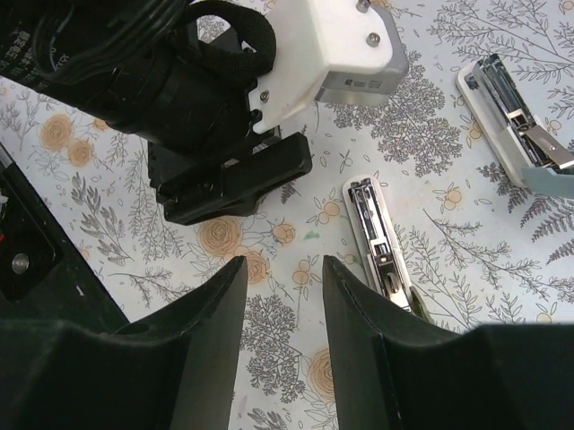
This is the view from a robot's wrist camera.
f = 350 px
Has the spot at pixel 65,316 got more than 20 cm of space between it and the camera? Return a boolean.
true

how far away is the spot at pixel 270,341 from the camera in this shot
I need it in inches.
11.1 in

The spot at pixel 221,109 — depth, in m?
0.178 m

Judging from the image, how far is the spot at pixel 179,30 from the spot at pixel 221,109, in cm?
3.9 cm

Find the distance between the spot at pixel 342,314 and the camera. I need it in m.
0.097 m

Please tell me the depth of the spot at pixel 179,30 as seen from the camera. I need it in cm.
15.4 cm

